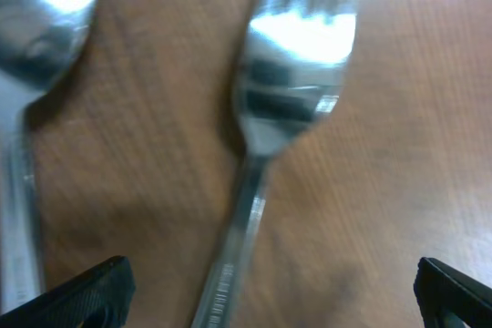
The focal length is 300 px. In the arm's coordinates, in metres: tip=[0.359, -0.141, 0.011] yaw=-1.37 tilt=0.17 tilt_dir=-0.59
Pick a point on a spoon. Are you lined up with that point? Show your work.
Spoon: pixel (18, 55)
Where the gripper would land: (264, 237)
Error right in the image ≈ -0.062 m
Error up in the image ≈ 0.066 m
Image right, in the arm's axes = (cos(yaw), sin(yaw)) = (cos(-1.37), sin(-1.37)) = (0.199, -0.980)
Image up, in the arm's axes = (-sin(yaw), cos(yaw)) = (0.980, 0.199)
Move = error right × image right + error up × image up = -0.062 × (0.199, -0.980) + 0.066 × (0.980, 0.199) = (0.052, 0.074) m
Target = tip + move = (0.359, -0.141) + (0.052, 0.074) = (0.411, -0.067) m
Length of the move = √(0.052² + 0.074²) = 0.090 m
Lined up (within 0.02 m)? 0.090 ≥ 0.02, so no
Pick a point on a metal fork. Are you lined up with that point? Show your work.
Metal fork: pixel (282, 91)
Where the gripper would land: (264, 237)
Error right in the image ≈ 0.004 m
Error up in the image ≈ 0.056 m
Image right, in the arm's axes = (cos(yaw), sin(yaw)) = (cos(-1.37), sin(-1.37)) = (0.199, -0.980)
Image up, in the arm's axes = (-sin(yaw), cos(yaw)) = (0.980, 0.199)
Move = error right × image right + error up × image up = 0.004 × (0.199, -0.980) + 0.056 × (0.980, 0.199) = (0.056, 0.007) m
Target = tip + move = (0.359, -0.141) + (0.056, 0.007) = (0.415, -0.134) m
Length of the move = √(0.056² + 0.007²) = 0.056 m
Lined up (within 0.02 m)? 0.056 ≥ 0.02, so no
